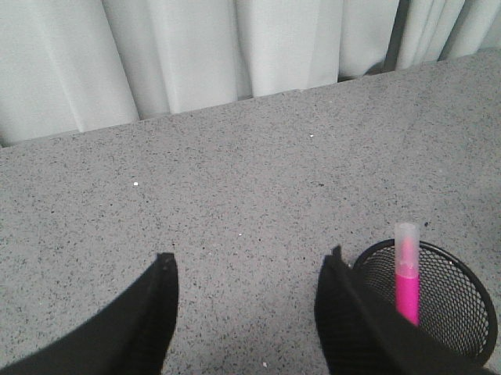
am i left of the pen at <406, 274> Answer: Yes.
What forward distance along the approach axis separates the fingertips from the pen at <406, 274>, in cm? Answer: 8.3
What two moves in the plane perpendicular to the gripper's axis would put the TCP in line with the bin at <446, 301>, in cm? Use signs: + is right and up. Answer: (13.5, -10.3)
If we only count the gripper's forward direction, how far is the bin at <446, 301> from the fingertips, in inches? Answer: 4.6
